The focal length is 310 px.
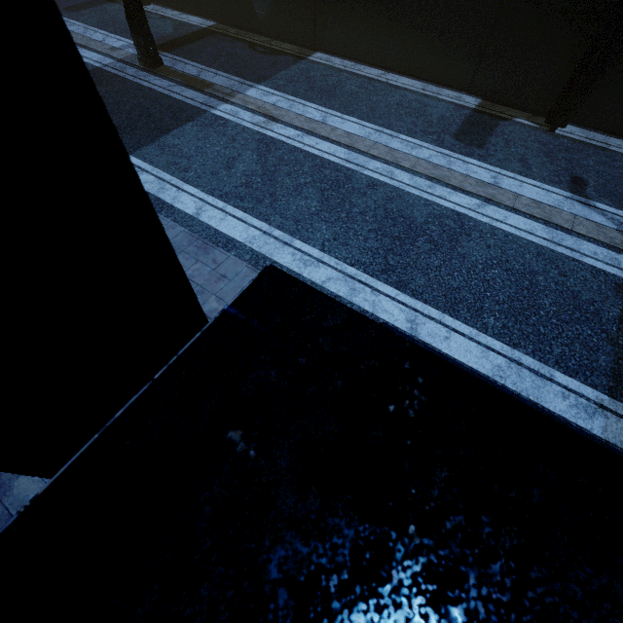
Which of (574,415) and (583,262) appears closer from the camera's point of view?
(574,415)

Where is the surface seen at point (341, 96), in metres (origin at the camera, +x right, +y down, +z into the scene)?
(0.94, -6.77, 9.83)

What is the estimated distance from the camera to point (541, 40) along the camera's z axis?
848cm

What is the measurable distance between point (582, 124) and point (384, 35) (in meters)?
6.78

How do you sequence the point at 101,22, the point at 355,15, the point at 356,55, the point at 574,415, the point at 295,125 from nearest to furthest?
the point at 574,415 < the point at 295,125 < the point at 355,15 < the point at 356,55 < the point at 101,22

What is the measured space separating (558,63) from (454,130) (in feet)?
10.7

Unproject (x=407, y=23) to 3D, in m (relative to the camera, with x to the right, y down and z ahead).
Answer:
(3.03, -9.08, 9.84)

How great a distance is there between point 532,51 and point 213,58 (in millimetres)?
10166

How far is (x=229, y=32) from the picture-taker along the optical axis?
1265 centimetres

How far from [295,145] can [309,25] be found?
6928mm

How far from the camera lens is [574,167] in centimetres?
802

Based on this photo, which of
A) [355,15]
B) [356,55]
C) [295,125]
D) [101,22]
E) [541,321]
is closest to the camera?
[541,321]

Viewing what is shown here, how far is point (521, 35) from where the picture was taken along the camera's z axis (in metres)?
8.63

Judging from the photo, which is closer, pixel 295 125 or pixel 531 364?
pixel 531 364

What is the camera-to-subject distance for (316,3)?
35.5 feet

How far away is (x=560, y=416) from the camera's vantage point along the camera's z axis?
178 inches

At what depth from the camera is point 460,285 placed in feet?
19.0

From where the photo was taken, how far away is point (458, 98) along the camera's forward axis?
9977mm

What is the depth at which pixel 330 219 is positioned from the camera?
6.69m

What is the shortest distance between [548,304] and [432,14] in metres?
9.57

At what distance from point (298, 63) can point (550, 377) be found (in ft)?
40.8

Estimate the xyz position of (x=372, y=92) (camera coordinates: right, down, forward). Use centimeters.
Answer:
(196, -704, 1003)

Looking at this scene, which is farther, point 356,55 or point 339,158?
point 356,55
